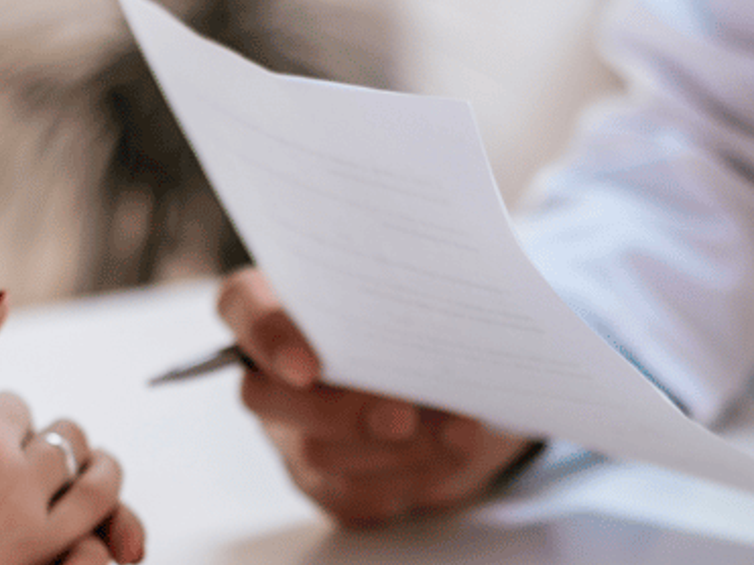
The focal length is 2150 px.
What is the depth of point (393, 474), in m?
0.79
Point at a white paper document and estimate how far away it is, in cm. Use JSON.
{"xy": [417, 263], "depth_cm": 65.0}
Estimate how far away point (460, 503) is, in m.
0.81
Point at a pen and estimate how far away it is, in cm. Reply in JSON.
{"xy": [204, 364], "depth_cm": 76.4}
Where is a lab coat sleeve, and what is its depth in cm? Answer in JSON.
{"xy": [736, 104], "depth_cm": 101.6}
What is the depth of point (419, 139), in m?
0.60
